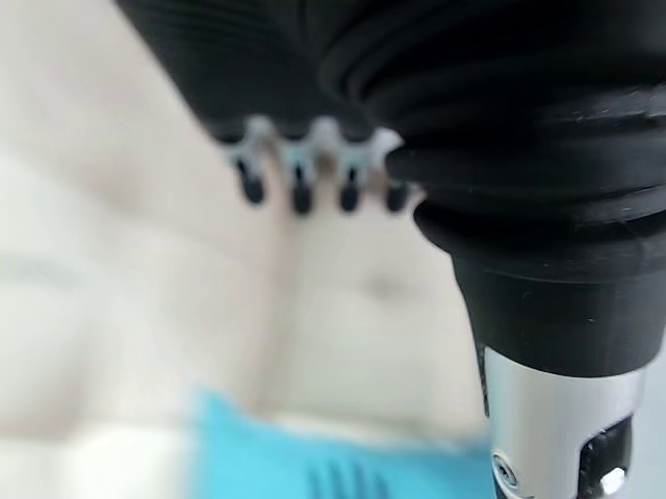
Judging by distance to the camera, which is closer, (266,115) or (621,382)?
(621,382)

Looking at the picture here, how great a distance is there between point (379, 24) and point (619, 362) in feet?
0.33

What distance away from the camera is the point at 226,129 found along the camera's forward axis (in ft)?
0.51

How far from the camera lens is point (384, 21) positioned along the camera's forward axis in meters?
0.06

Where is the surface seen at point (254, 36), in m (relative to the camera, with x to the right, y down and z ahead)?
(-0.027, -0.072, 0.101)

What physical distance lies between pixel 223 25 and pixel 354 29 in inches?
1.67

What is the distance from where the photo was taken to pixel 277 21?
0.254 ft

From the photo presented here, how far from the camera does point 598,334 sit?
3.21 inches

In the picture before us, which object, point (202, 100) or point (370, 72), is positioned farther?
point (202, 100)

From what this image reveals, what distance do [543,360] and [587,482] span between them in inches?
2.34

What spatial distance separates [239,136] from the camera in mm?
226

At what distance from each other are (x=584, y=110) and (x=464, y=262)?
0.04 metres

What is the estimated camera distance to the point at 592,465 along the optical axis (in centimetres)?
10.3

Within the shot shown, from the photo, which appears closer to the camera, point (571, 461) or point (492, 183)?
point (492, 183)

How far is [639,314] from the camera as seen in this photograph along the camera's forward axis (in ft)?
0.26

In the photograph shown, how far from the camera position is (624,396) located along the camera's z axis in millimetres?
92

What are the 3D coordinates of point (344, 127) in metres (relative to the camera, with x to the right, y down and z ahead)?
(0.002, -0.063, 0.146)
